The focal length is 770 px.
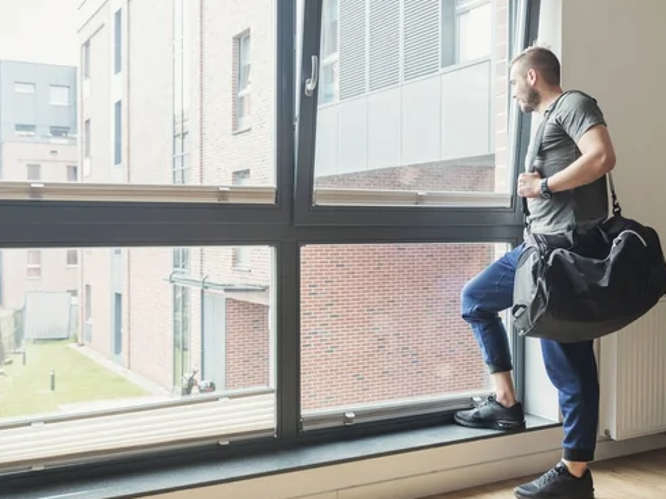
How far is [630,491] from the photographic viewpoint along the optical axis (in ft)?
10.1

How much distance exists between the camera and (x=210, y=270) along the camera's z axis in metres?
2.86

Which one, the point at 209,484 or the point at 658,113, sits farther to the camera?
the point at 658,113

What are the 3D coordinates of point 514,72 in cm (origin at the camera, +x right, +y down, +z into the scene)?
(70, -68, 298)

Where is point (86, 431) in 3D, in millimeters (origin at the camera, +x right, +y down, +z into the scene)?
(-854, 631, 2682)

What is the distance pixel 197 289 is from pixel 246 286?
20 centimetres

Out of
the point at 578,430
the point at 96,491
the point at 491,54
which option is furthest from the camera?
the point at 491,54

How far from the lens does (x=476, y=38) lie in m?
3.38

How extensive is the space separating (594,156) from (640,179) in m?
1.17

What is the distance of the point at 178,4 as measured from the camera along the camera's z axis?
2.75m

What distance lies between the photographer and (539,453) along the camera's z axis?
3297 millimetres

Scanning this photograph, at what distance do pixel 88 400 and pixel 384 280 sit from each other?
1274 millimetres

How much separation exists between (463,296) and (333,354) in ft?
1.92

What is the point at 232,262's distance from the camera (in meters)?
2.90

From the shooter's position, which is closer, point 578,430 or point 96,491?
point 96,491

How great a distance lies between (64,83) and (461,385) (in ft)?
6.89

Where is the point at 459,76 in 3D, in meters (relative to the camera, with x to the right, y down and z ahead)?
(0.54, -0.75, 3.35)

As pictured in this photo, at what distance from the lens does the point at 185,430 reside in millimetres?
2808

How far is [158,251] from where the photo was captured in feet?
9.03

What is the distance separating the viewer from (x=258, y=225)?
290cm

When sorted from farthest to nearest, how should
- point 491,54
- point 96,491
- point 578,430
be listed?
point 491,54 > point 578,430 > point 96,491

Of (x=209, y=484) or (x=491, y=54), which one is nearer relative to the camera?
(x=209, y=484)

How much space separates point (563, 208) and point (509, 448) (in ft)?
3.47
